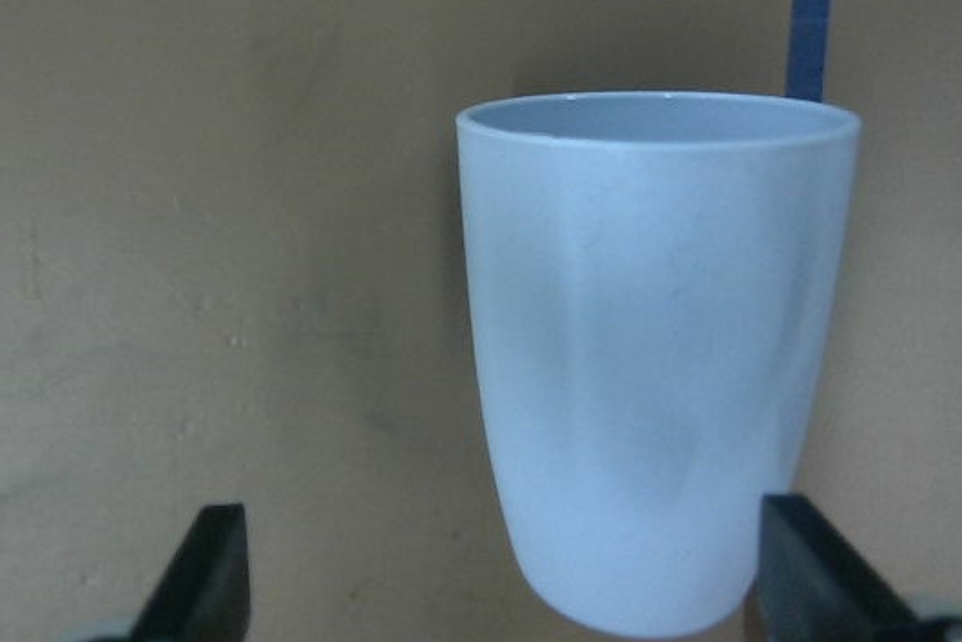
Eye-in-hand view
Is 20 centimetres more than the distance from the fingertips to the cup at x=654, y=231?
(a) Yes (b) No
a
